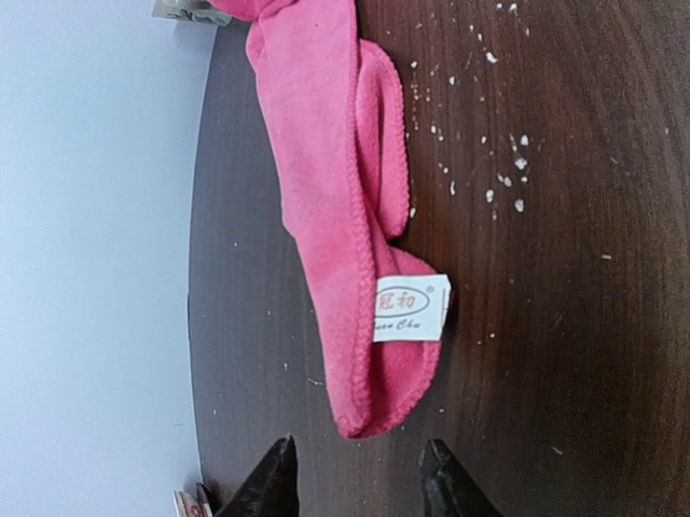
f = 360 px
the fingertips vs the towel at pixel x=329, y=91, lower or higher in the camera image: lower
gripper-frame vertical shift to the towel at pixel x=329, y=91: up by 10.1 cm
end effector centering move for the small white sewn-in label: right by 1.8 cm / up by 2.5 cm
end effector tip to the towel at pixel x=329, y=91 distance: 18.0 cm
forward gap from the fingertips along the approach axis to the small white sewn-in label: 4.5 cm
